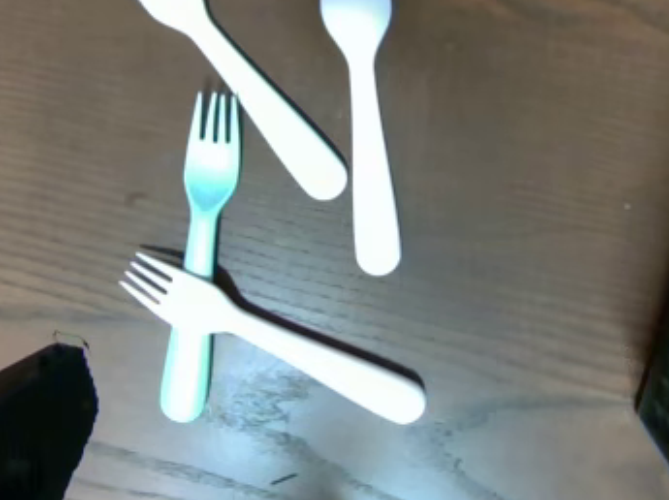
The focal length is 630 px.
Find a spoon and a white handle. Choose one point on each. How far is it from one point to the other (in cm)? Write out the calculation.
Spoon: at (357, 8), depth ≈ 30.1 cm
White handle: at (382, 390), depth ≈ 31.2 cm
Offset in the image plane ≈ 18.7 cm
Depth offset = 31.2 - 30.1 = 1.1 cm
Straight-line distance = √(offset in the image plane² + depth offset²) = √(18.7² + 1.1²) = 18.7 cm
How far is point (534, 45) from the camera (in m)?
0.31
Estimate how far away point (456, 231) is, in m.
0.31
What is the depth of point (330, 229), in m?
0.31
